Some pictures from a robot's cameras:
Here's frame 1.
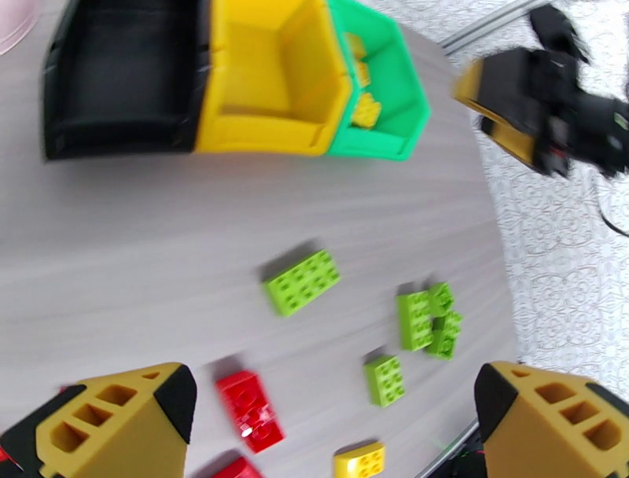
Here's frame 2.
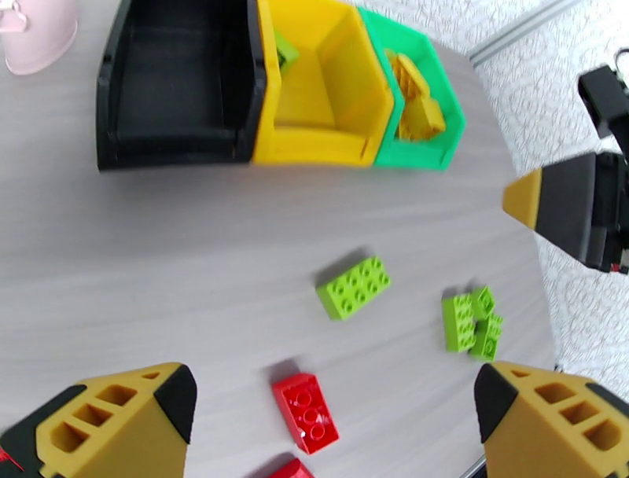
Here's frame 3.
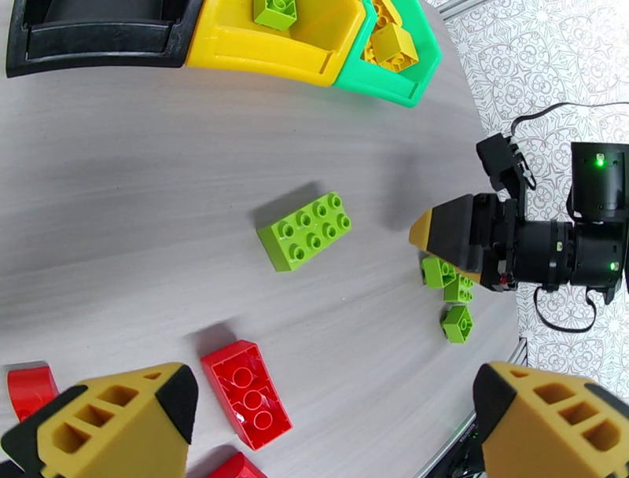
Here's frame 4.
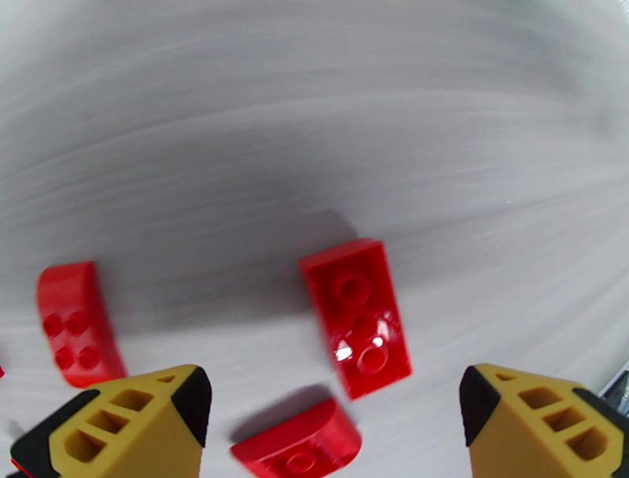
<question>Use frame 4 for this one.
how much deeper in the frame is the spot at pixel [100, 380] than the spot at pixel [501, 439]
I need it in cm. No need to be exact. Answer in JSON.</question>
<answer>{"result_cm": 4}</answer>
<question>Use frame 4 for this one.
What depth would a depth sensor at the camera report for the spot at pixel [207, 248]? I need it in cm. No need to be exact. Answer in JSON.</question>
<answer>{"result_cm": 13}</answer>
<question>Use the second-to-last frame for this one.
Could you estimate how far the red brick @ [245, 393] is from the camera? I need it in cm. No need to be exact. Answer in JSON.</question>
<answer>{"result_cm": 17}</answer>
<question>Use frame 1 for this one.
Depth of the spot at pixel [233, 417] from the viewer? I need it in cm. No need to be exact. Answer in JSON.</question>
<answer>{"result_cm": 21}</answer>
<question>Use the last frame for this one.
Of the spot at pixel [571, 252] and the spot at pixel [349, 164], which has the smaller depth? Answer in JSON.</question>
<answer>{"result": "spot at pixel [349, 164]"}</answer>
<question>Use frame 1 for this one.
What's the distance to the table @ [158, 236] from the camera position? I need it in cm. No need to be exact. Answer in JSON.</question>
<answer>{"result_cm": 22}</answer>
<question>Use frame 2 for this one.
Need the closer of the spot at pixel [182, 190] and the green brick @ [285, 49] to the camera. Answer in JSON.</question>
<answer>{"result": "spot at pixel [182, 190]"}</answer>
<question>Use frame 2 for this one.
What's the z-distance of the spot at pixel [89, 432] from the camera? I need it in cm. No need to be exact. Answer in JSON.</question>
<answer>{"result_cm": 4}</answer>
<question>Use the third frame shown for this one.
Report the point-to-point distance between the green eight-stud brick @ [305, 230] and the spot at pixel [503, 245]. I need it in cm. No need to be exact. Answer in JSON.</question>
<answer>{"result_cm": 16}</answer>
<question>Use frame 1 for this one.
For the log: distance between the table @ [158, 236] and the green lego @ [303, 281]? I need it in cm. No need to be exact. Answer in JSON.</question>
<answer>{"result_cm": 12}</answer>
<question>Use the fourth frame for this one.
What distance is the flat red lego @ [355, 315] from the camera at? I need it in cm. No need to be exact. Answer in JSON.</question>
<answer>{"result_cm": 12}</answer>
